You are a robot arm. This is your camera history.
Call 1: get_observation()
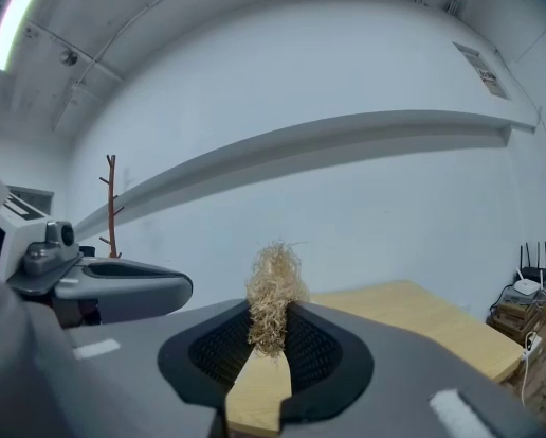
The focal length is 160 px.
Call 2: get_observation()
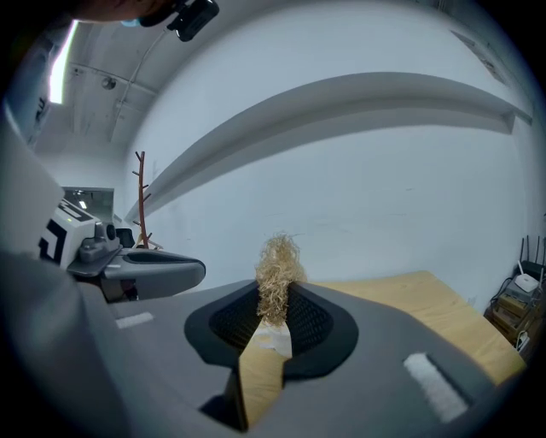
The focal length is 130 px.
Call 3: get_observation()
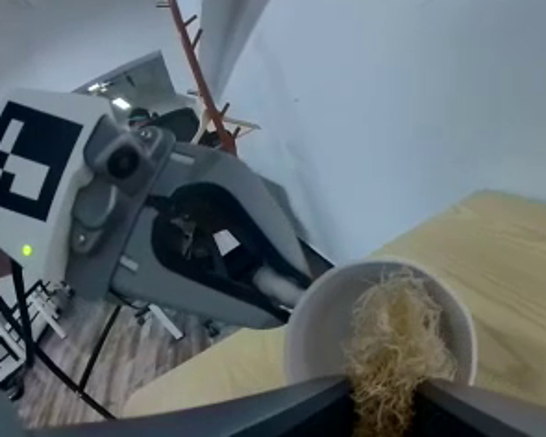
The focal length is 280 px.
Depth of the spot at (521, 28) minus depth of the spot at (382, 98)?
-32.0 cm
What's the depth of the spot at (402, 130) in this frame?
51.1 cm
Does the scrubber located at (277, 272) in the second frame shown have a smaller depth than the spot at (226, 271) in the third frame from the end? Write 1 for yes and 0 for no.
1
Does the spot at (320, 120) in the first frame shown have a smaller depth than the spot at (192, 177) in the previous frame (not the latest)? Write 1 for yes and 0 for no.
1
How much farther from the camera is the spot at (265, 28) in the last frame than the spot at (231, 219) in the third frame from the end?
12.7 cm
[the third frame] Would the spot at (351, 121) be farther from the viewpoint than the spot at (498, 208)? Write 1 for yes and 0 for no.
1
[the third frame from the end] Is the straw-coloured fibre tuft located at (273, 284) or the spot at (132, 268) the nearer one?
The straw-coloured fibre tuft located at (273, 284)
